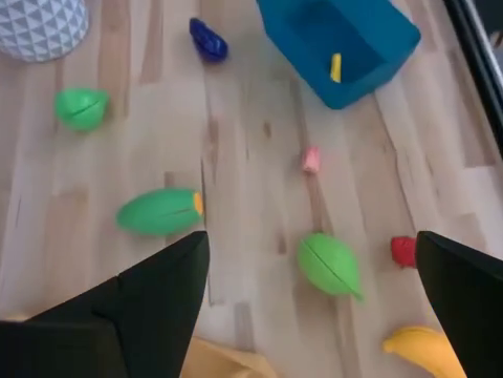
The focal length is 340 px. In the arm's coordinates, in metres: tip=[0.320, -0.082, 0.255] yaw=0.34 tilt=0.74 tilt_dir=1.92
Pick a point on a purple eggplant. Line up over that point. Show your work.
Purple eggplant: at (211, 43)
Where the gripper would land: (302, 300)
Error right in the image ≈ -0.113 m
Error up in the image ≈ 0.303 m
Image right, in the arm's axes = (cos(yaw), sin(yaw)) = (cos(0.34), sin(0.34)) = (0.943, 0.333)
Image up, in the arm's axes = (-sin(yaw), cos(yaw)) = (-0.333, 0.943)
Move = error right × image right + error up × image up = -0.113 × (0.943, 0.333) + 0.303 × (-0.333, 0.943) = (-0.207, 0.248) m
Target = tip + move = (0.320, -0.082) + (-0.207, 0.248) = (0.113, 0.166) m
Length of the move = √((-0.207)² + 0.248²) = 0.323 m
Lined up before the move (within 0.02 m)? 0.323 ≥ 0.02, so no
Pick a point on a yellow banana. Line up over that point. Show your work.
Yellow banana: at (418, 342)
Where the gripper would land: (302, 300)
Error right in the image ≈ 0.109 m
Error up in the image ≈ -0.040 m
Image right, in the arm's axes = (cos(yaw), sin(yaw)) = (cos(0.34), sin(0.34)) = (0.943, 0.333)
Image up, in the arm's axes = (-sin(yaw), cos(yaw)) = (-0.333, 0.943)
Move = error right × image right + error up × image up = 0.109 × (0.943, 0.333) + (-0.040) × (-0.333, 0.943) = (0.116, -0.001) m
Target = tip + move = (0.320, -0.082) + (0.116, -0.001) = (0.436, -0.083) m
Length of the move = √(0.116² + (-0.001)²) = 0.116 m
Lined up before the move (within 0.02 m)? 0.116 ≥ 0.02, so no
